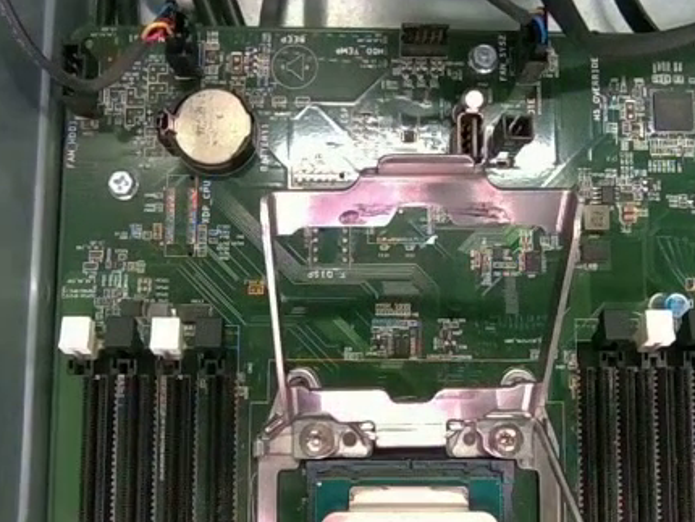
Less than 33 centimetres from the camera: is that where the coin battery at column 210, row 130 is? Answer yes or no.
yes
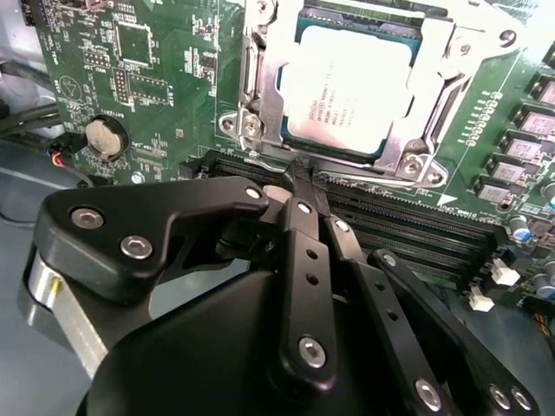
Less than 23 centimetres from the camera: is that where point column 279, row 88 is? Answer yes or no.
yes
